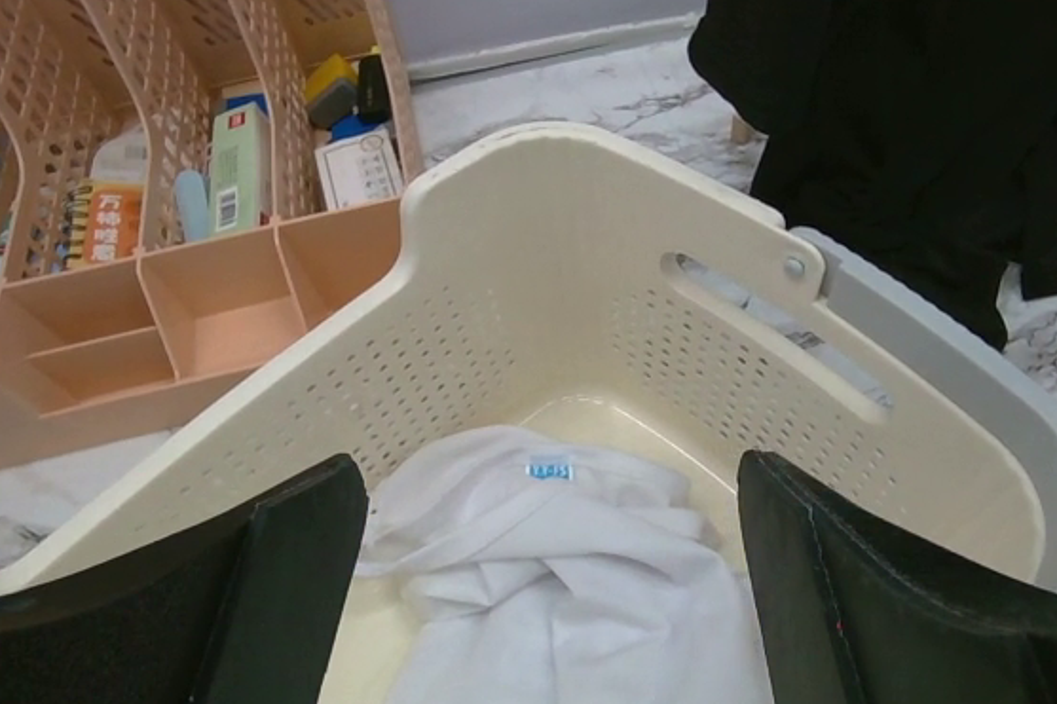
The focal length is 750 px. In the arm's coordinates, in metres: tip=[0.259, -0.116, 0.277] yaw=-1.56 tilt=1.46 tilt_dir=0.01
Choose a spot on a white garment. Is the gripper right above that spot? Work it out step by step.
White garment: at (543, 613)
Where the gripper would land: (598, 680)
Offset right in the picture ≈ -0.026 m
Offset up in the picture ≈ 0.031 m
Picture right, in the arm's axes = (cos(yaw), sin(yaw)) = (cos(-1.56), sin(-1.56)) = (0.011, -1.000)
Picture up, in the arm's axes = (-sin(yaw), cos(yaw)) = (1.000, 0.011)
Move = offset right × picture right + offset up × picture up = -0.026 × (0.011, -1.000) + 0.031 × (1.000, 0.011) = (0.031, 0.026) m
New position = tip + move = (0.259, -0.116) + (0.031, 0.026) = (0.290, -0.090) m
Length of the move = √(0.031² + 0.026²) = 0.040 m
Lined up (within 0.02 m)? 0.040 ≥ 0.02, so no
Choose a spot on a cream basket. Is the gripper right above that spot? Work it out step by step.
Cream basket: at (598, 175)
Where the gripper would land: (598, 680)
Offset right in the picture ≈ 0.010 m
Offset up in the picture ≈ 0.173 m
Picture right, in the arm's axes = (cos(yaw), sin(yaw)) = (cos(-1.56), sin(-1.56)) = (0.011, -1.000)
Picture up, in the arm's axes = (-sin(yaw), cos(yaw)) = (1.000, 0.011)
Move = offset right × picture right + offset up × picture up = 0.010 × (0.011, -1.000) + 0.173 × (1.000, 0.011) = (0.173, -0.008) m
New position = tip + move = (0.259, -0.116) + (0.173, -0.008) = (0.432, -0.124) m
Length of the move = √(0.173² + (-0.008)²) = 0.173 m
Lined up (within 0.02 m)? 0.173 ≥ 0.02, so no
